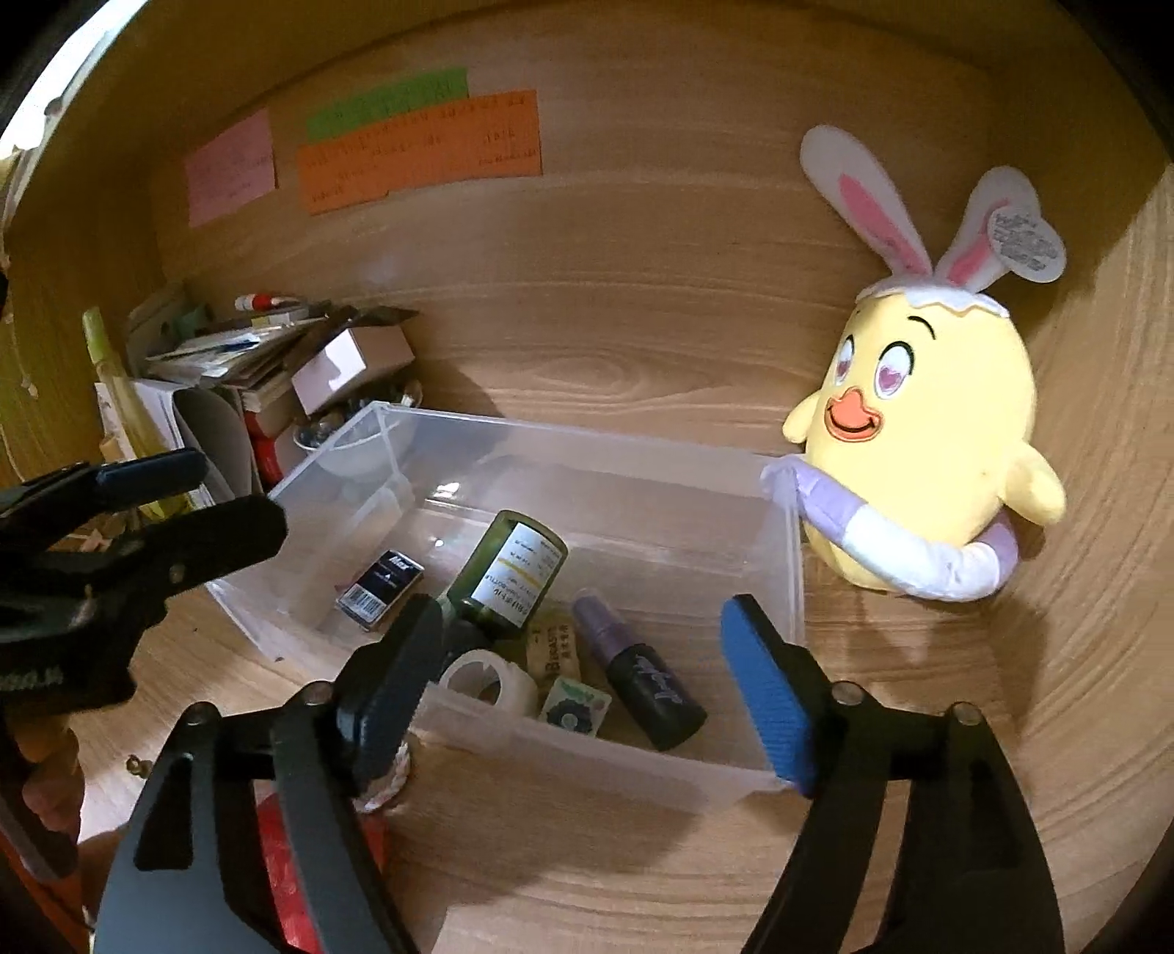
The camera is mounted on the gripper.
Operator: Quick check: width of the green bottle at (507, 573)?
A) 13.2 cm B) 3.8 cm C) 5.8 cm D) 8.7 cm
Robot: B)
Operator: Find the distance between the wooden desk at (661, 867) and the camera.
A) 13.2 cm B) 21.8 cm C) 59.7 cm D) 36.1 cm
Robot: A)
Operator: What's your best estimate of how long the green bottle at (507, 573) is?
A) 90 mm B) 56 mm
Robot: B)
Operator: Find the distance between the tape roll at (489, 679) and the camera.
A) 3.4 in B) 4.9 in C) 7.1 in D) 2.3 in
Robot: C)
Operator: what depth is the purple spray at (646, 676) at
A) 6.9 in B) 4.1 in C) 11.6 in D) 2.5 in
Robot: A)
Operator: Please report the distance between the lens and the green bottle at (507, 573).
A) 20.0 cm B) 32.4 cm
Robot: A)
